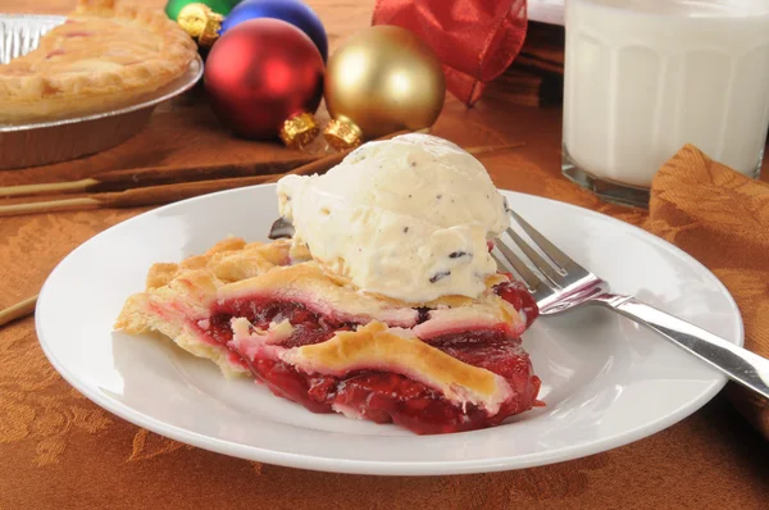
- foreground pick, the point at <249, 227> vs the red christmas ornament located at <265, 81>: The point at <249, 227>.
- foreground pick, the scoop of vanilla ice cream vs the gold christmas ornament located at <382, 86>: The scoop of vanilla ice cream.
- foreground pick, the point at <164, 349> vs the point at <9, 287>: The point at <164, 349>.
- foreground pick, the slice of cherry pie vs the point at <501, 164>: The slice of cherry pie.
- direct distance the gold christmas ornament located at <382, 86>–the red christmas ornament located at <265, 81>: 2.1 inches.
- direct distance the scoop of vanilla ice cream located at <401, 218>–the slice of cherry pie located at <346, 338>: 1.7 inches.
